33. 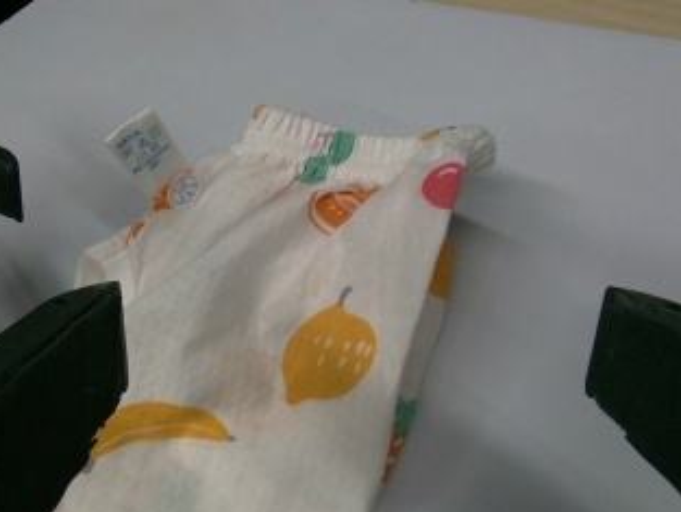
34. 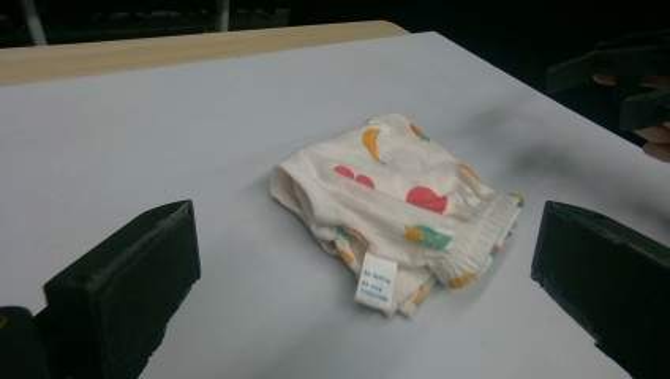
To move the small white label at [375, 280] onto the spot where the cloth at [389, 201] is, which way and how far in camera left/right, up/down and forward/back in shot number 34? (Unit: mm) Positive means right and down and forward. (+11, -43, +22)
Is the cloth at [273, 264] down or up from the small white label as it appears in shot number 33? down
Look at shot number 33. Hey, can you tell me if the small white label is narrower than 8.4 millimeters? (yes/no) No.
